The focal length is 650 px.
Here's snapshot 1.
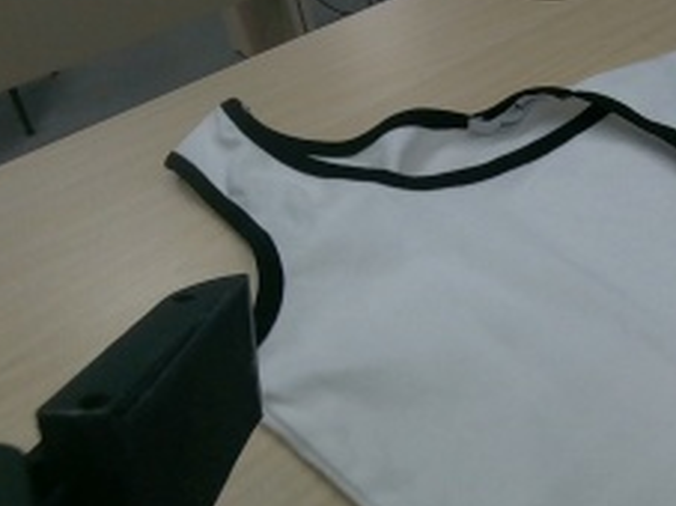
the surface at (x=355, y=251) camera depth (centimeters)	27.2
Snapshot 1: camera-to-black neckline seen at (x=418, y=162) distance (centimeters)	30.9
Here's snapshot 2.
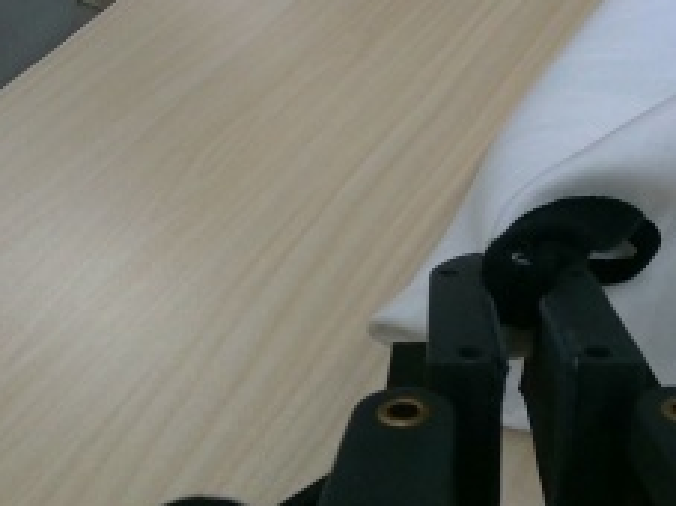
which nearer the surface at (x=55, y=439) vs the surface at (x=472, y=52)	surface at (x=55, y=439)
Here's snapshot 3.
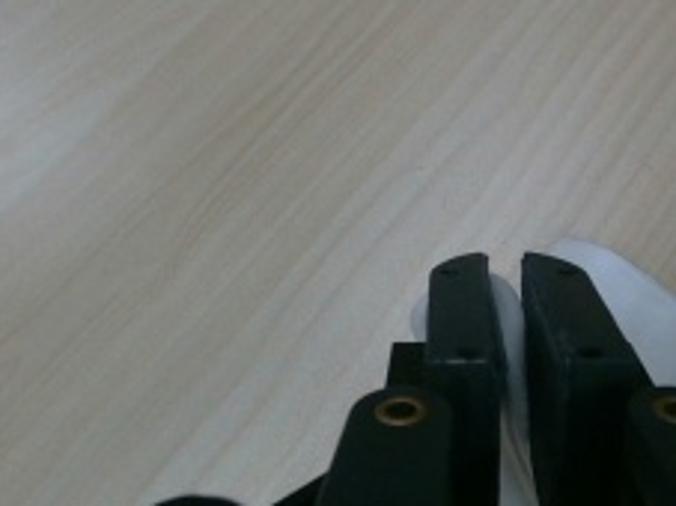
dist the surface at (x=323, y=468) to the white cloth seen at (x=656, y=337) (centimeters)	11.4
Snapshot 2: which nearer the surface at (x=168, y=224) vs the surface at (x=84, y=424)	surface at (x=84, y=424)
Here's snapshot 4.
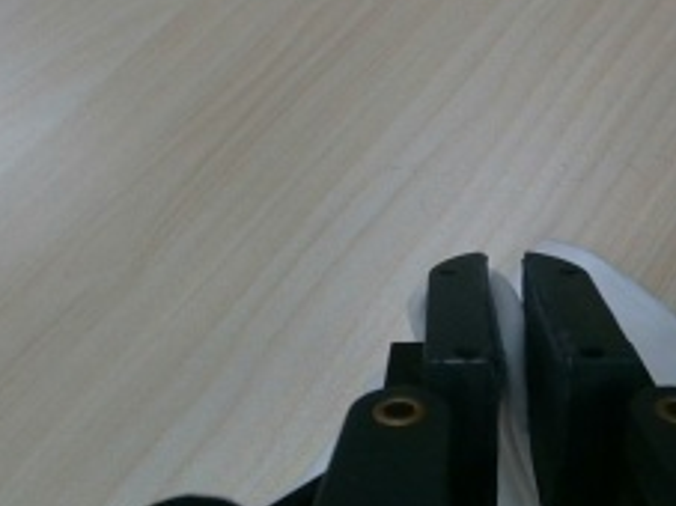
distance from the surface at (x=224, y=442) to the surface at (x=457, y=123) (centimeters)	13.3
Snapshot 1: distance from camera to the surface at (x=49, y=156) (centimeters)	39.7
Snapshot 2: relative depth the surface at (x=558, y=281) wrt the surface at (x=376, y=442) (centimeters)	2.7
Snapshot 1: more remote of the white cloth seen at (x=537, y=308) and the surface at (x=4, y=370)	surface at (x=4, y=370)
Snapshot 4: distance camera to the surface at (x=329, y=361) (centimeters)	20.7
